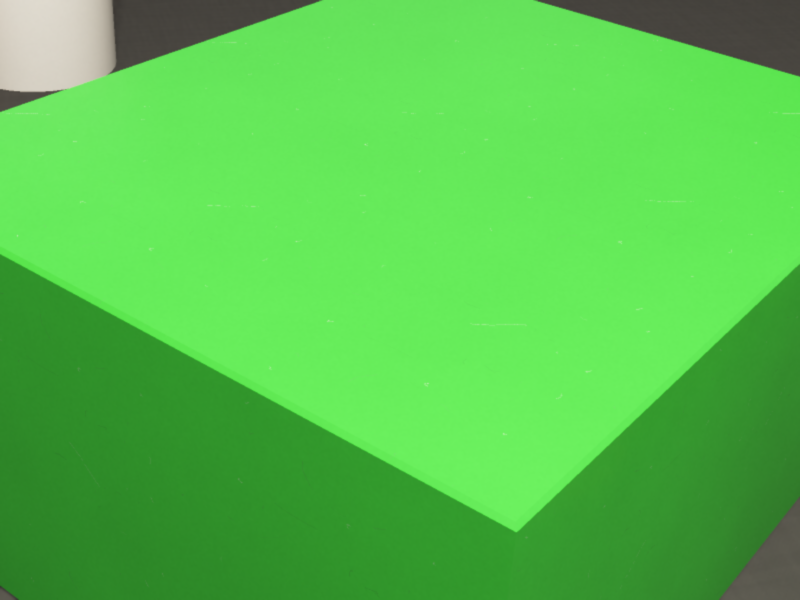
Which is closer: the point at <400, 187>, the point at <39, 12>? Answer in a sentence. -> Between the point at <400, 187> and the point at <39, 12>, the one more in the foreground is the point at <400, 187>.
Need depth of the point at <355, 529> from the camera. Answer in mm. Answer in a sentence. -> By my estimate, the point at <355, 529> is 182 millimetres from the camera.
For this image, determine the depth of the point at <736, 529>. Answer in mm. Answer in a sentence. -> From the viewpoint of this photo, the point at <736, 529> is 263 millimetres away.
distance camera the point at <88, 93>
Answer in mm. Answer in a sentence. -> From where the picture was taken, the point at <88, 93> is about 270 millimetres away.
